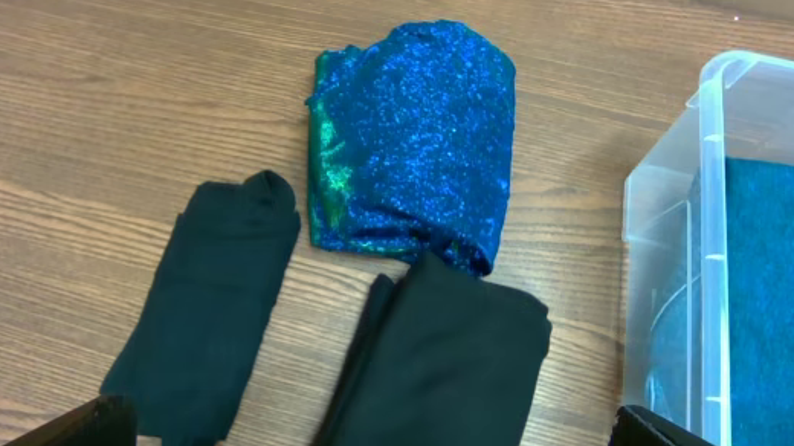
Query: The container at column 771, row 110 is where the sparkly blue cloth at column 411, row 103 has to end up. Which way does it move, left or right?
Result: right
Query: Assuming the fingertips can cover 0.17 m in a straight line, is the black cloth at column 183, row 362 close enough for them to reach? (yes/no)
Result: no
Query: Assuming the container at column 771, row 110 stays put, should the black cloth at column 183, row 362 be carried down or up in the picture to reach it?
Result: up
